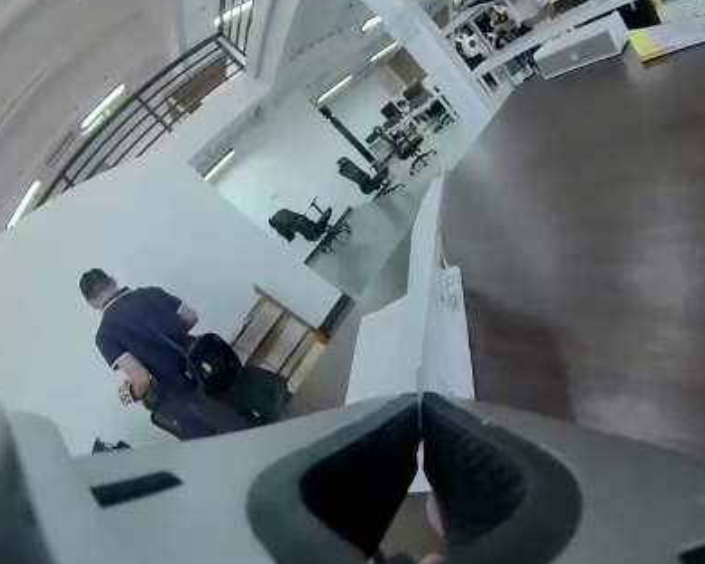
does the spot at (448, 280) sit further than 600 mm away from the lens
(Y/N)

N.

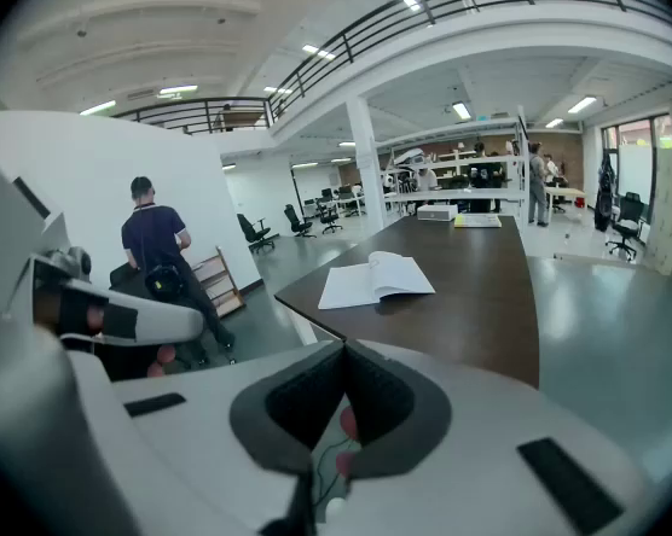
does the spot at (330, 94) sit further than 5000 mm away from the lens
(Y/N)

N.

